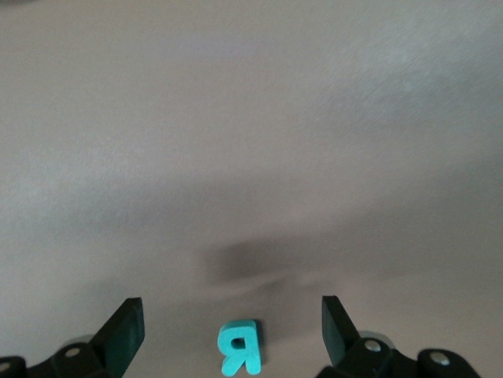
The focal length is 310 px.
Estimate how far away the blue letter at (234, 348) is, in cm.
19.9
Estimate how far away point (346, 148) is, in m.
0.176
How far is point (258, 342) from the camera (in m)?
0.192
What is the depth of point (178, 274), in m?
0.194
